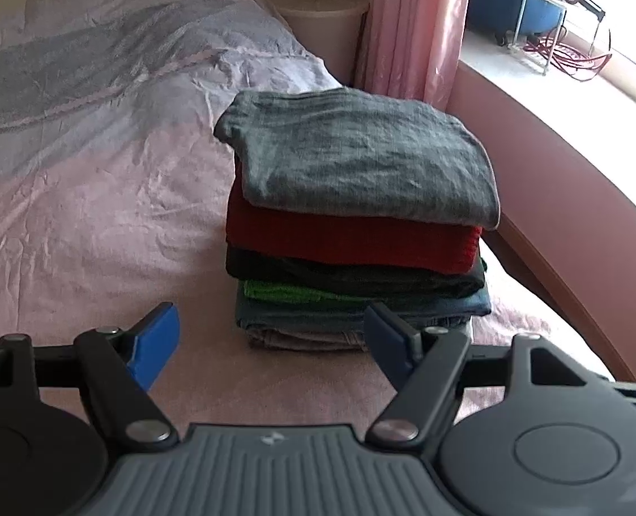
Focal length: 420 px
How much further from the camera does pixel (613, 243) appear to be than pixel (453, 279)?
52cm behind.
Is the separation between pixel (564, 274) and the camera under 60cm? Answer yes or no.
No
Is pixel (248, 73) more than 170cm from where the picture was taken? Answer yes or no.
No
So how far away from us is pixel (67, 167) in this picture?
About 71cm from the camera.
